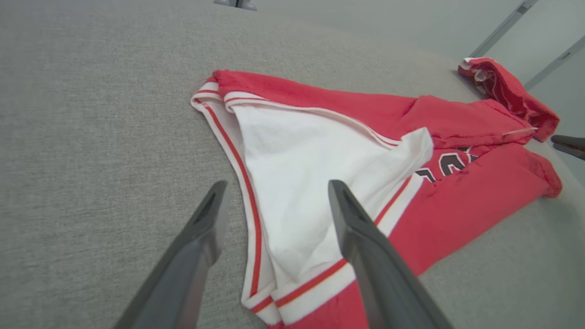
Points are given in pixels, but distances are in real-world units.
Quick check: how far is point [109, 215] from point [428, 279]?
8.3 in
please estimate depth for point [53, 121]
5.6 in
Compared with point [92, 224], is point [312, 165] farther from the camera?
yes
